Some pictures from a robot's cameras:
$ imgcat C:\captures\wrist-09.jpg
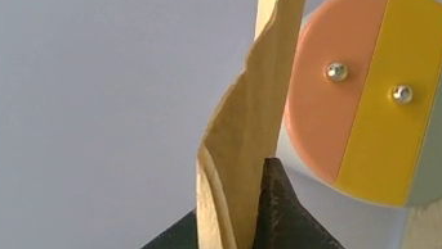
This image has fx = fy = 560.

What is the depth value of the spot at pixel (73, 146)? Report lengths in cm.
69.2

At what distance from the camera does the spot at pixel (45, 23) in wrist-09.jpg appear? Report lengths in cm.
69.2

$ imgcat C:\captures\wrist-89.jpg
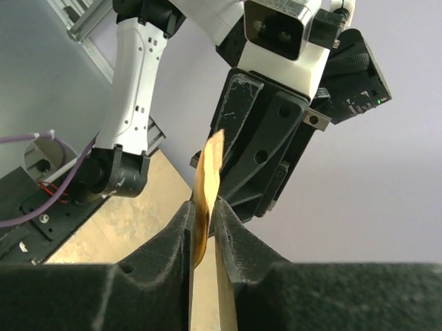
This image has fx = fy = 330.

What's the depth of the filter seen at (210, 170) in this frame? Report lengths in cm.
14.0

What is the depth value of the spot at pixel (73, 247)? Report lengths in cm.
50.8

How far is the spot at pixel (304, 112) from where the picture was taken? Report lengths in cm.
21.8

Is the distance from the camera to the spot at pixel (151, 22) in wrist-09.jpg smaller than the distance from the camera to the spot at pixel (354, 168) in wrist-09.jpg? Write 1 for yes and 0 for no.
0

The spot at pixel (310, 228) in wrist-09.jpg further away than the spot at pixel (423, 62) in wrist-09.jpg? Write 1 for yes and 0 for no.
0

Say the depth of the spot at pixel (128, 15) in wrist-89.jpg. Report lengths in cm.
47.5

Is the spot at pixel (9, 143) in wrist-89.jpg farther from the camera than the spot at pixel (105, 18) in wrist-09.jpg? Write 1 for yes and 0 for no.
0

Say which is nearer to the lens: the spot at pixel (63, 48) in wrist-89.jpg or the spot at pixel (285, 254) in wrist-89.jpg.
spot at pixel (63, 48) in wrist-89.jpg

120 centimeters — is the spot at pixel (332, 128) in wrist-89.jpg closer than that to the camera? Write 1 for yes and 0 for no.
1

